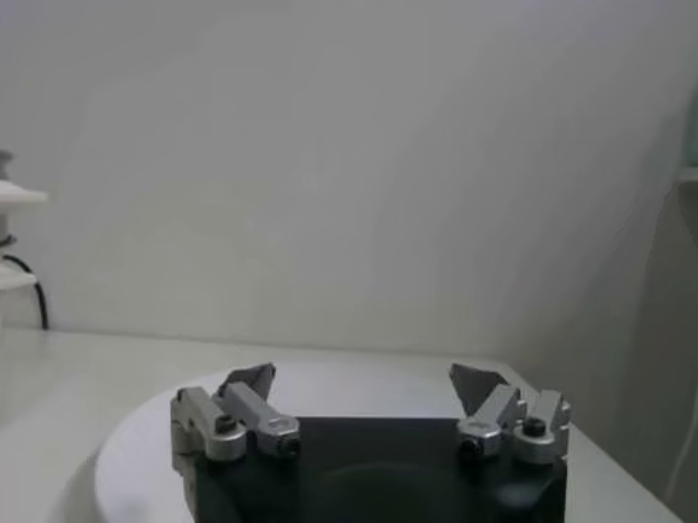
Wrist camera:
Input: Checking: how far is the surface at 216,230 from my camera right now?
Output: 24.3 inches
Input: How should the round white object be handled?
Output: Approach it slowly and grip it gently by its edge so that it doesn't get knocked or scratched.
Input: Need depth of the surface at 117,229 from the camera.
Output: 24.1 inches
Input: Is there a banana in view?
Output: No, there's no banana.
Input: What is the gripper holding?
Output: The gripper doesn't appear to be holding anything, as its fingers are apart with nothing between them.
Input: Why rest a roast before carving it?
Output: Resting lets the juices settle back into the meat, so less runs out when it's cut.
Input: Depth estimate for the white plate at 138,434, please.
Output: 13.4 inches
